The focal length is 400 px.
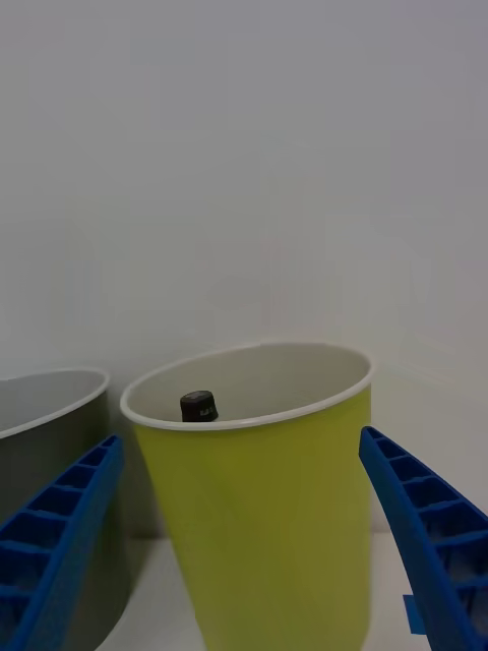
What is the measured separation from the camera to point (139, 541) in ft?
1.63

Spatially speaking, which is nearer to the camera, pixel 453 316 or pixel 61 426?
pixel 61 426

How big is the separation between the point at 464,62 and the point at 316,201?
171 millimetres

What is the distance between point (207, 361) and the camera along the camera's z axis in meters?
0.43

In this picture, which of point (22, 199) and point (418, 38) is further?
point (22, 199)

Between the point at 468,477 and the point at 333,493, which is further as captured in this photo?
the point at 468,477

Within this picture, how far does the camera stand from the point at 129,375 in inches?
17.80

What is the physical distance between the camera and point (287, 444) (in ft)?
0.80

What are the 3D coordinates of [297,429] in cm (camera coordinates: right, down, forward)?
(3.3, 6.3, 24.3)

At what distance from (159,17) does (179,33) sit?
2.5cm

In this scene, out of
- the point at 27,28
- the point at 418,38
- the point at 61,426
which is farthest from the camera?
the point at 27,28

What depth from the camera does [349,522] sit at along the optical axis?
0.941ft

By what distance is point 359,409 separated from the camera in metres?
0.27

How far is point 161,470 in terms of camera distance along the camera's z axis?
279mm

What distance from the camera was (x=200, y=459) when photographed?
9.89 inches

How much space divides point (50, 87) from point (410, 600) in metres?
0.62

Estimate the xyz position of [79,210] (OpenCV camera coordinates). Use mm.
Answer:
(-174, -125, 425)

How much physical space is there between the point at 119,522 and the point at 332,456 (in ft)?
0.81

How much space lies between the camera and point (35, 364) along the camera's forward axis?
467 millimetres

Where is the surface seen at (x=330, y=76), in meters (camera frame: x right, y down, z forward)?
(0.082, -0.231, 0.365)

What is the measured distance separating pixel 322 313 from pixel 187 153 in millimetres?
210

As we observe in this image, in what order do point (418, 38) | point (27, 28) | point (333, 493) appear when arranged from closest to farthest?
point (333, 493)
point (418, 38)
point (27, 28)

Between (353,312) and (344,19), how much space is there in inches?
10.53
